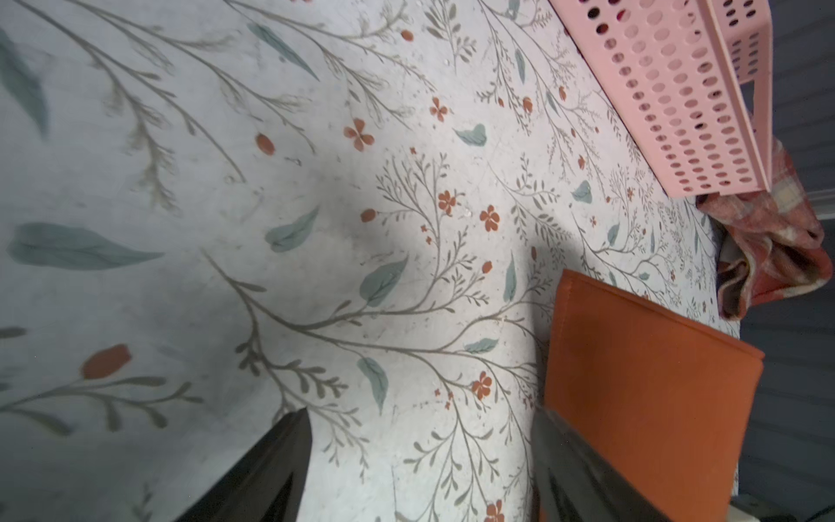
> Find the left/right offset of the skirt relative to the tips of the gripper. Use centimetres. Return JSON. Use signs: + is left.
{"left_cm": -11.9}
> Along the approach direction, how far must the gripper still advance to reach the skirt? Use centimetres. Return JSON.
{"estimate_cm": 4.6}
